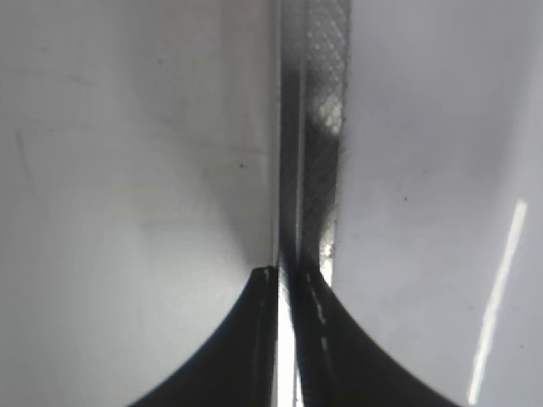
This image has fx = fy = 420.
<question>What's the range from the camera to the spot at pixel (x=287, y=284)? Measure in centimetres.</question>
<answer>That's 12.9 cm.</answer>
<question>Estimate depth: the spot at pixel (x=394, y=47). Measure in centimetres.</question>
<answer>Estimated at 10.8 cm.</answer>
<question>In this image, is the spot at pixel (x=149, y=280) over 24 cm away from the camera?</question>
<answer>no</answer>
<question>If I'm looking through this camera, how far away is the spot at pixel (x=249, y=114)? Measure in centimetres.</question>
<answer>Around 10.7 cm.</answer>
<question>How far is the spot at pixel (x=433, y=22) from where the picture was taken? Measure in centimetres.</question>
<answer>It's roughly 10.6 cm from the lens.</answer>
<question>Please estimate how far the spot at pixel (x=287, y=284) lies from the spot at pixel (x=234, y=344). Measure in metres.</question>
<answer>It comes to 0.050 m.</answer>
